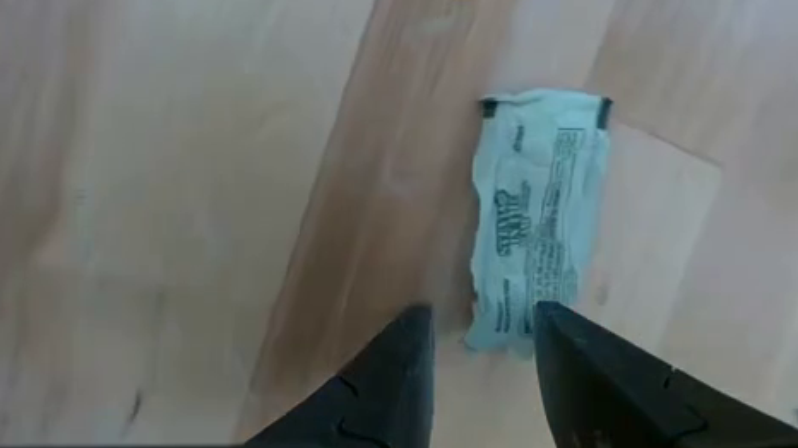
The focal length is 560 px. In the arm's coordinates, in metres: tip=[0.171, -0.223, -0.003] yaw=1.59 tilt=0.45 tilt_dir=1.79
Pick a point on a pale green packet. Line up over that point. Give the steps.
Pale green packet: at (538, 165)
Spot straight below the gripper: (470, 313)
Gap right in the picture ≈ 0.016 m
Gap up in the picture ≈ 0.029 m
Picture right, in the arm's axes = (cos(yaw), sin(yaw)) = (cos(1.59), sin(1.59)) = (-0.019, 1.000)
Picture up, in the arm's axes = (-sin(yaw), cos(yaw)) = (-1.000, -0.019)
Move = gap right × picture right + gap up × picture up = 0.016 × (-0.019, 1.000) + 0.029 × (-1.000, -0.019) = (-0.029, 0.015) m
Target = tip + move = (0.171, -0.223) + (-0.029, 0.015) = (0.142, -0.208) m
Distance to move = √((-0.029)² + 0.015²) = 0.033 m
Lined up before the move (within 0.02 m)? 0.033 ≥ 0.02, so no
